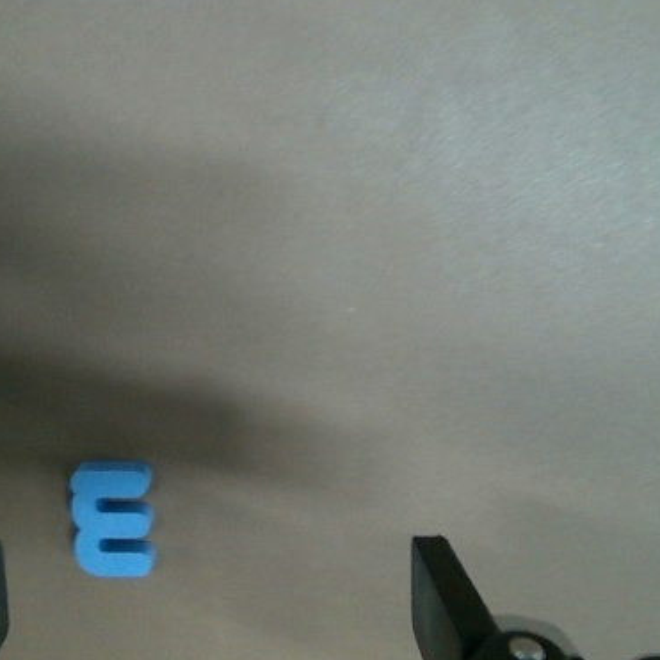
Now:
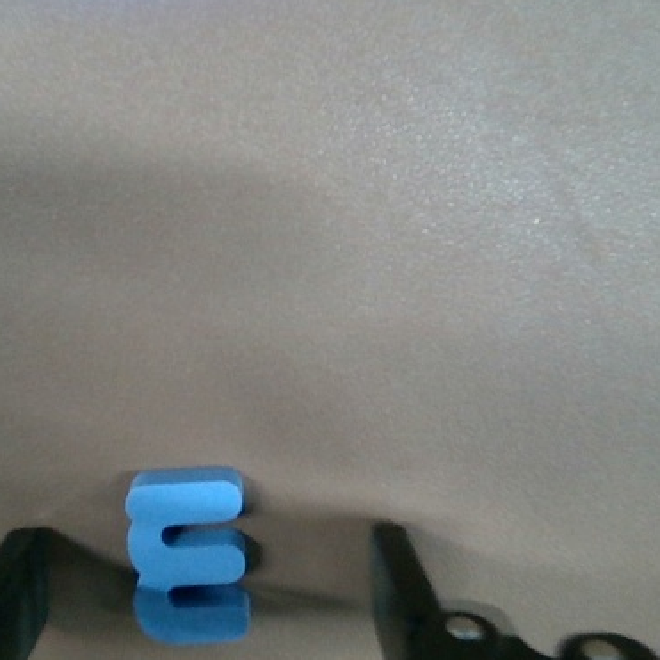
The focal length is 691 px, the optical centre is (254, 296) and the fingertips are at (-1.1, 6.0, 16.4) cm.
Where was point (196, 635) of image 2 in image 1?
[116, 572]
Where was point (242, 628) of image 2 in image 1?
[148, 569]
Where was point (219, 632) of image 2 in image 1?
[131, 570]
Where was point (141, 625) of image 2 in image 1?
[80, 563]
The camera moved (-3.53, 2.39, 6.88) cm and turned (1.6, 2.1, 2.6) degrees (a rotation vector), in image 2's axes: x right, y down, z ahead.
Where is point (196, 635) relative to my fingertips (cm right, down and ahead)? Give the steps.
Same point in image 1: (116, 572)
Lens distortion: small
Corrected for the turn = (116, 572) rotated by (-1.6, -2.1, -2.6) degrees = (101, 604)
Disparity in x = 101 − 196 = -95 px
Pixels from centre = 101 − 254 = -153 px
Depth = (focal length × move right − pixels from centre × move ahead) / disparity = (691 × (-3.53) − (-153) × 6.88) / (-95) = (-2439.23 − (-1052.64)) / (-95) = -1386.59 / (-95) = 14.6 cm
Right of the camera = (x − centre x) × depth / focal length = (196 − 254) × 14.6 / 691 = -1.2 cm
Down from the camera = (y − centre y) × depth / focal length = (635 − 296) × 14.6 / 691 = 7.2 cm
From the fingertips = (right, down, depth) − fingertips = (-1.2, 7.2, 14.6) − (-1.1, 6.0, 16.4) = (-0.1, 1.2, -1.8) cm
Would the fingertips close on that exact spot? maybe
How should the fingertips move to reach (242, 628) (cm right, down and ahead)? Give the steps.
Same point in image 1: (148, 569)
Lens distortion: small
Corrected for the turn = (148, 569) rotated by (-1.6, -2.1, -2.6) degrees = (134, 599)
Disparity in x = 134 − 242 = -108 px
Pixels from centre = 134 − 254 = -120 px
Depth = (focal length × move right − pixels from centre × move ahead) / disparity = (691 × (-3.53) − (-120) × 6.88) / (-108) = (-2439.23 − (-825.6)) / (-108) = -1613.63 / (-108) = 14.9 cm
Right of the camera = (x − centre x) × depth / focal length = (242 − 254) × 14.9 / 691 = -0.3 cm
Down from the camera = (y − centre y) × depth / focal length = (628 − 296) × 14.9 / 691 = 7.2 cm
From the fingertips = (right, down, depth) − fingertips = (-0.3, 7.2, 14.9) − (-1.1, 6.0, 16.4) = (0.8, 1.2, -1.5) cm
Would the fingertips close on that exact spot? maybe
